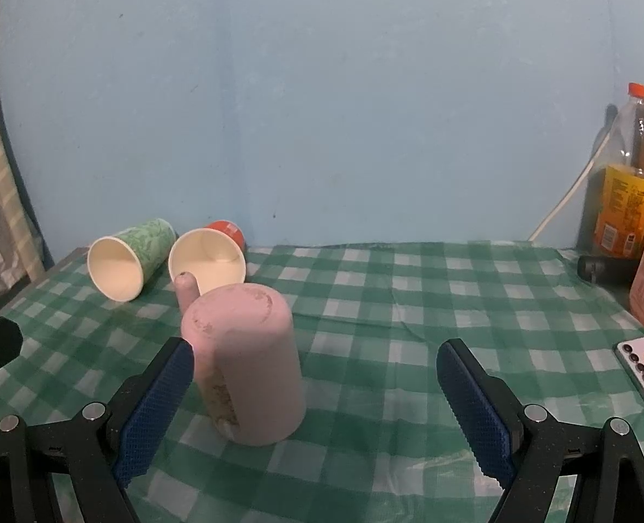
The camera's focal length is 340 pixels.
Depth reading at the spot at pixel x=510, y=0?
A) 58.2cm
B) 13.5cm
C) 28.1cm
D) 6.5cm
C
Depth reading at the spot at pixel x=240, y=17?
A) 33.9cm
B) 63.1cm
A
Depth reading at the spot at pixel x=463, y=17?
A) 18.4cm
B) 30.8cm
B
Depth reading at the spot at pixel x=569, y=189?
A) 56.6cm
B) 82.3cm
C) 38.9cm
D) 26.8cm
C
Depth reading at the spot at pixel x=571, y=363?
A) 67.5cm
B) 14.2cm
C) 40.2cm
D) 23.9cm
D
